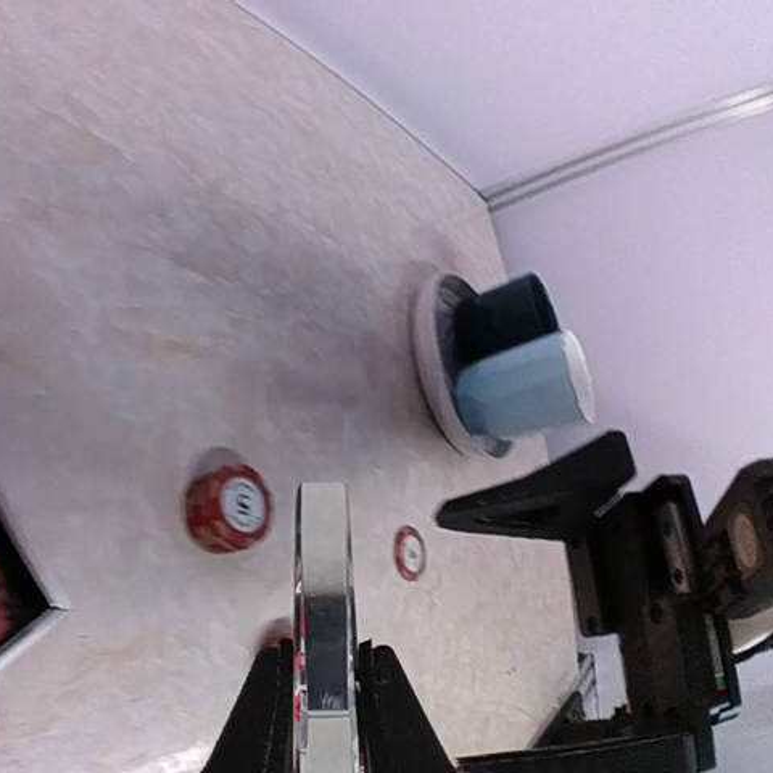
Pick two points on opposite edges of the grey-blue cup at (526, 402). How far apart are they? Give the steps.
Physical size ≈ 7.3 cm
Opposite edges: (514, 348), (533, 433)
Size in the image = sqrt((533 - 514)^2 + (433 - 348)^2) = 87 px
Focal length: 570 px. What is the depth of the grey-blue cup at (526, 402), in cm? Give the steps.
Depth = focal length * physical size / size in the image = 570 * 7.3 / 87 = 47.8 cm
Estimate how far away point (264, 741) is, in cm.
6.3
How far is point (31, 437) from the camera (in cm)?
20.6
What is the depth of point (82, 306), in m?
0.240
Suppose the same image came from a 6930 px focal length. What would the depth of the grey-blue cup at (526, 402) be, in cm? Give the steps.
Depth = focal length * physical size / size in the image = 6930 * 7.3 / 87 = 581.5 cm
